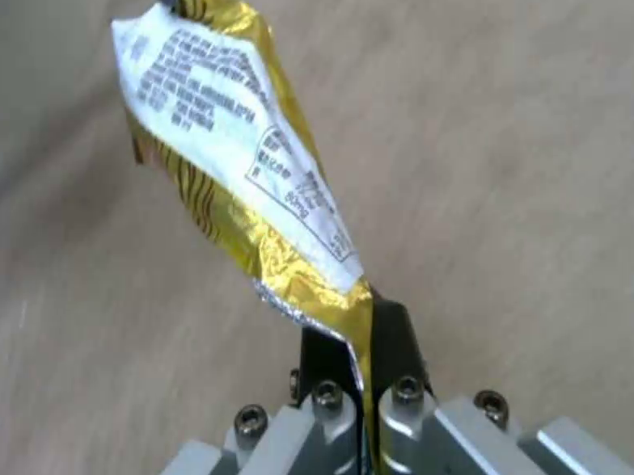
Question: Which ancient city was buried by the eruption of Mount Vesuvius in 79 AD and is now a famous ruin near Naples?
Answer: Pompeii

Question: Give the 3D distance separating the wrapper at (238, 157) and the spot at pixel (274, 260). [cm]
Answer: 2.4 cm

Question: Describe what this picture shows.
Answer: A gripper with black fingertips holds a crumpled gold and white packet above a plain brownish surface.

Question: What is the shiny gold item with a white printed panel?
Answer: It is a crumpled foil wrapper.

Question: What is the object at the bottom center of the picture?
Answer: It is a robotic gripper with black fingertips and silver-grey metal parts.

